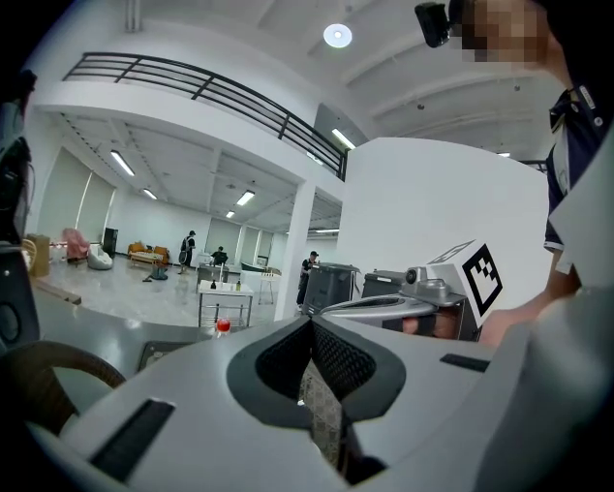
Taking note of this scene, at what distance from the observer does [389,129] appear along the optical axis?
365.8cm

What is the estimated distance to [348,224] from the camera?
2609mm

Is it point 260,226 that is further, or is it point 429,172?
point 260,226

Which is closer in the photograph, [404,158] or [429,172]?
[429,172]

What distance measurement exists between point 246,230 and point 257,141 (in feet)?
13.076

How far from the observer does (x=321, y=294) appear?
5.606ft

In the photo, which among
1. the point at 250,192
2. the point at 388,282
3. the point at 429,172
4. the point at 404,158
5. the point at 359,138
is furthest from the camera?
the point at 359,138

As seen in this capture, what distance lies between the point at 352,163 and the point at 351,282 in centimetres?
245.2

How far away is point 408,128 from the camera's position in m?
3.317

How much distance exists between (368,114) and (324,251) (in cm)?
495.2

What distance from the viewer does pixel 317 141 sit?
8.140ft

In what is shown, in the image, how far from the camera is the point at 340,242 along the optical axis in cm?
266.9

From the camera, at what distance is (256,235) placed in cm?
540.1

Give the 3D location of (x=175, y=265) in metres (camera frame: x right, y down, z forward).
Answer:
(-5.347, 0.818, 4.753)

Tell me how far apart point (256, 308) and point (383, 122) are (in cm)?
641.3

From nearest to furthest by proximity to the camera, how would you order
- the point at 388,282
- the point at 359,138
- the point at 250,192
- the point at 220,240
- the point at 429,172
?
1. the point at 388,282
2. the point at 429,172
3. the point at 250,192
4. the point at 359,138
5. the point at 220,240

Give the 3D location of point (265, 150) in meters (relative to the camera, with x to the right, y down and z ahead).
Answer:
(-0.572, -1.328, 1.778)

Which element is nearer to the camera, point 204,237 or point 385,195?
point 385,195

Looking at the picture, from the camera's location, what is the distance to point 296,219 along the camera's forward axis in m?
2.199

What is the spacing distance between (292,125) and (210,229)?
484.4cm

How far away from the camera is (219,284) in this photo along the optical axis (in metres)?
1.624

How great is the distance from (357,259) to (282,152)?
6.708ft

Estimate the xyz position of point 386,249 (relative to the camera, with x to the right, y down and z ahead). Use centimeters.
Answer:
(117.4, 5.1, 198.9)
